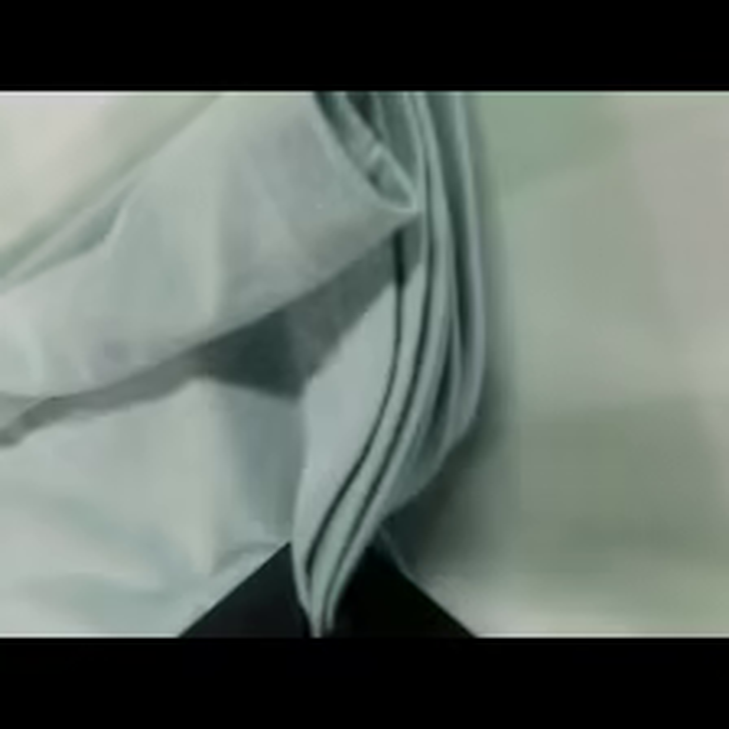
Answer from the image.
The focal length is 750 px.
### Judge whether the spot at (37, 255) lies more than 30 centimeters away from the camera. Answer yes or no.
no

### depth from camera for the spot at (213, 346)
around 18.8 centimeters

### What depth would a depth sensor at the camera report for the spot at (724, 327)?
around 12.0 centimeters

